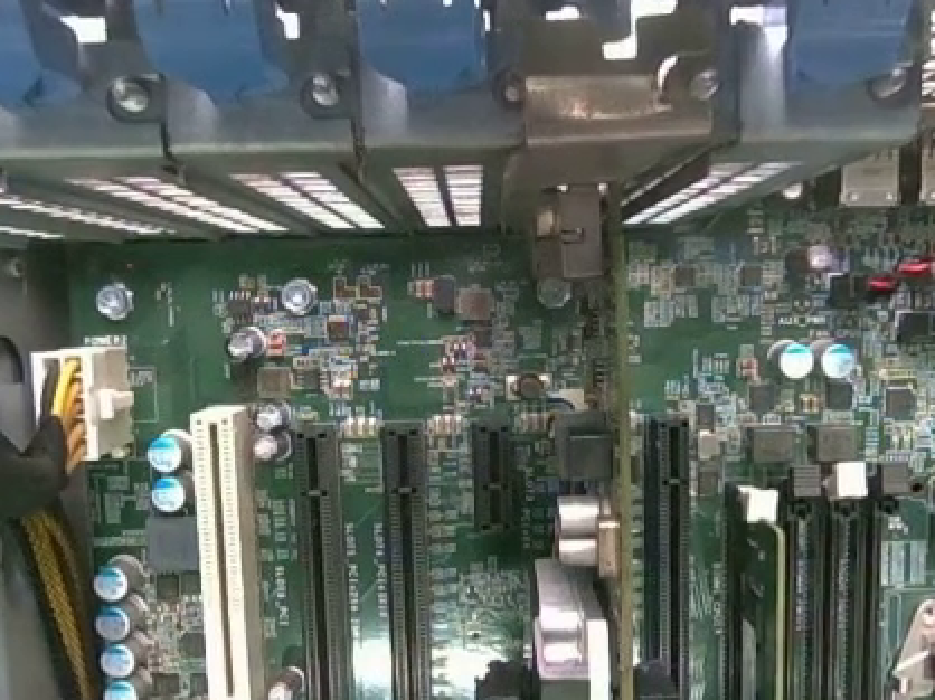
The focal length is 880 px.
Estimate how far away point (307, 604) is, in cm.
21.0
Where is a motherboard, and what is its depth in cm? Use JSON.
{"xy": [927, 446], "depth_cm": 21.5}
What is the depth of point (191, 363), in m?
0.206
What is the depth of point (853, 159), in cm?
11.0
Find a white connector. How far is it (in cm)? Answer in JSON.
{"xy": [108, 394], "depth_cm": 18.9}
